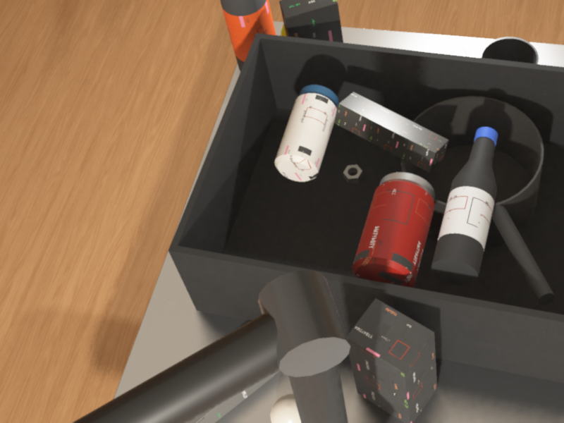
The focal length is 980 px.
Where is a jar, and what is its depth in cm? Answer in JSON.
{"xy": [395, 230], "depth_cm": 126.3}
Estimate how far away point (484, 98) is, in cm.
143.7
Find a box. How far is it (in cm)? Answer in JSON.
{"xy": [393, 361], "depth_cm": 117.1}
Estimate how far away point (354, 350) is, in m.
1.211
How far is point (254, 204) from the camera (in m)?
1.536
